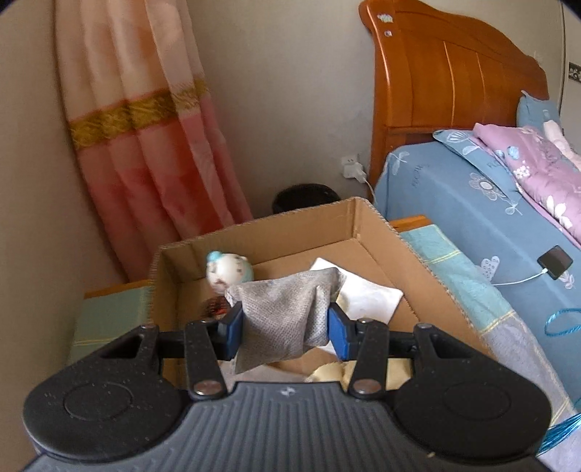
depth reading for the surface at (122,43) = 320mm
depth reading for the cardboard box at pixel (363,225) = 332mm
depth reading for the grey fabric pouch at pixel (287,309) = 140mm
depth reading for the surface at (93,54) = 306mm
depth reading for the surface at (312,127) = 970mm
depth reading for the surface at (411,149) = 877mm
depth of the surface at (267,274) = 321mm
